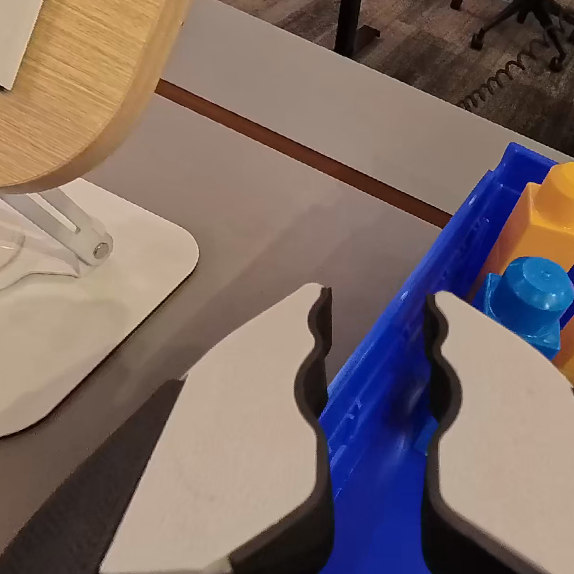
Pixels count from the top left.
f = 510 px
Depth of the spot at pixel [277, 9] from the viewer?
a) 116.5 cm
b) 234.3 cm
b) 234.3 cm
What's the depth to the spot at pixel [345, 217]?
a) 21.0 cm
b) 11.4 cm
c) 38.7 cm
c) 38.7 cm
Compared with the spot at pixel [70, 69], is the spot at pixel [268, 336] farther from the camera?
a) No
b) Yes
a) No
checking depth order, the spot at pixel [28, 314] or the spot at pixel [546, 232] nearer the camera?
a) the spot at pixel [28, 314]
b) the spot at pixel [546, 232]
b) the spot at pixel [546, 232]
How far back from the lens is the spot at pixel [387, 188]?
a) 41.3 cm
b) 73.0 cm
c) 23.4 cm
a) 41.3 cm
